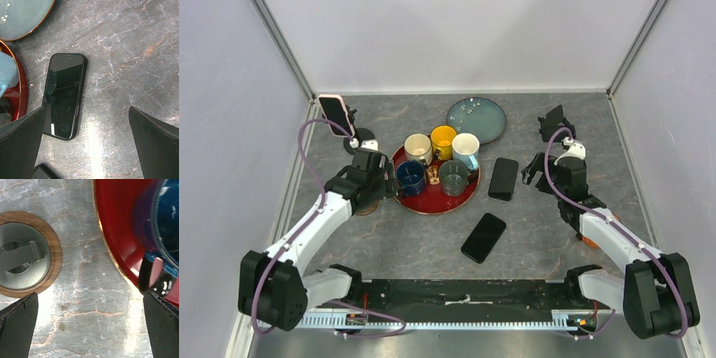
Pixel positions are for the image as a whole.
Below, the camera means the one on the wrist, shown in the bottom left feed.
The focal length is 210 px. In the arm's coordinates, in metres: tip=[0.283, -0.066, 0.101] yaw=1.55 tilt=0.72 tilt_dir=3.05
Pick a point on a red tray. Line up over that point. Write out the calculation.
Red tray: at (117, 221)
Where the gripper would land: (86, 274)
Error right in the image: about 0.032 m
Error up in the image: about 0.058 m
Image right, in the arm's axes = (cos(yaw), sin(yaw)) = (cos(1.55), sin(1.55)) = (0.021, 1.000)
Image up, in the arm's axes = (-sin(yaw), cos(yaw)) = (-1.000, 0.021)
Move = error right * image right + error up * image up = 0.032 * (0.021, 1.000) + 0.058 * (-1.000, 0.021) = (-0.057, 0.033) m
Target = tip + move = (0.283, -0.066) + (-0.057, 0.033) = (0.226, -0.033) m
Length of the move = sqrt((-0.057)^2 + 0.033^2) = 0.066 m
Lined up before moving (within 0.02 m)? 0.066 >= 0.02, so no
